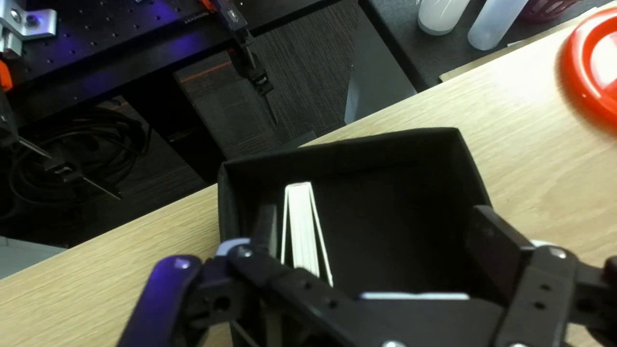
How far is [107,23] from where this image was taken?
405 mm

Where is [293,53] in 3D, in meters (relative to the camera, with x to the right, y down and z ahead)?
(-0.051, -0.423, 1.227)

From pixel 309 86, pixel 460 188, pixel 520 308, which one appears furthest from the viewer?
pixel 309 86

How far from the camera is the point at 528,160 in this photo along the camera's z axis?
0.945ft

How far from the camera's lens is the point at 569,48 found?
1.015ft

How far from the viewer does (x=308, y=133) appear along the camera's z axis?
41.94 inches

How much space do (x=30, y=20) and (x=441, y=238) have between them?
1.585 feet

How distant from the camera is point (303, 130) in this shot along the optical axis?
1135 mm

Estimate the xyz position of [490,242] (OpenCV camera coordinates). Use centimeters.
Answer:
(7.3, 2.7, 14.2)

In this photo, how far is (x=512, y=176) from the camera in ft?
0.932

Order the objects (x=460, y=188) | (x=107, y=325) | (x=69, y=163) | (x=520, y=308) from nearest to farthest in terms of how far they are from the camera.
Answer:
(x=520, y=308) → (x=460, y=188) → (x=107, y=325) → (x=69, y=163)

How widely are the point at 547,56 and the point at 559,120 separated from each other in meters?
0.064

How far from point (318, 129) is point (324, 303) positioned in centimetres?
106.3

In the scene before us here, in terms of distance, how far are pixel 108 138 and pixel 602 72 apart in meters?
0.551

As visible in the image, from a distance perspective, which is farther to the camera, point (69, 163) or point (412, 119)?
point (69, 163)

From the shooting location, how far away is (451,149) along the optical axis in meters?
0.238

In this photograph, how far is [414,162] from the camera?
27.4cm

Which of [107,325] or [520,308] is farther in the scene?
[107,325]

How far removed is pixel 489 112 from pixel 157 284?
29.6 cm

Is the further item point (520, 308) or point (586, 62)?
point (586, 62)

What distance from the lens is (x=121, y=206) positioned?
1077mm

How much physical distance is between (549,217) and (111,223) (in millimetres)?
1108

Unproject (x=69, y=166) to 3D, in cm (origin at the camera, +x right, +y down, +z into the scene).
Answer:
(-29.5, -1.0, 43.7)
